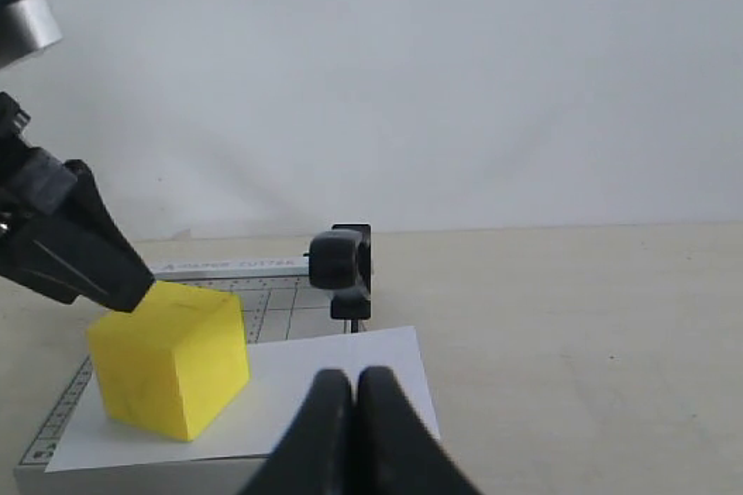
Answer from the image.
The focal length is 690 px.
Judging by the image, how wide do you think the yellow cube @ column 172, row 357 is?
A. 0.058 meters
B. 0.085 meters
B
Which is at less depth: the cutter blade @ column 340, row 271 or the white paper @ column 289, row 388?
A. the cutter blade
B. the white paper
A
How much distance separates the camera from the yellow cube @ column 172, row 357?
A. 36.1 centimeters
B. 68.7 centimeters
A
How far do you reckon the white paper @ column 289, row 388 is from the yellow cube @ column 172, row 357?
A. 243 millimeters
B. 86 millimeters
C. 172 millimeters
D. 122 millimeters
B
